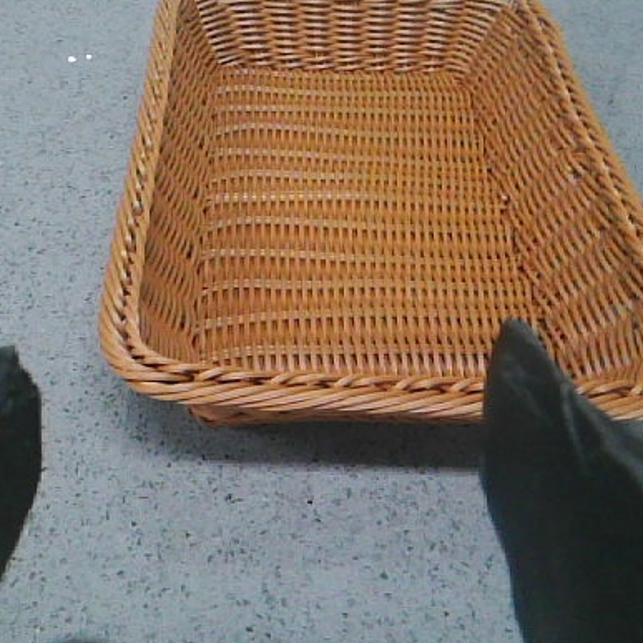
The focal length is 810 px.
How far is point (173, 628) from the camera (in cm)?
29.4
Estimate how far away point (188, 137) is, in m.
0.452
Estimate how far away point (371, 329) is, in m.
0.384
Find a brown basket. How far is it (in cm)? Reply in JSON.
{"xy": [377, 175], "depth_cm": 47.2}
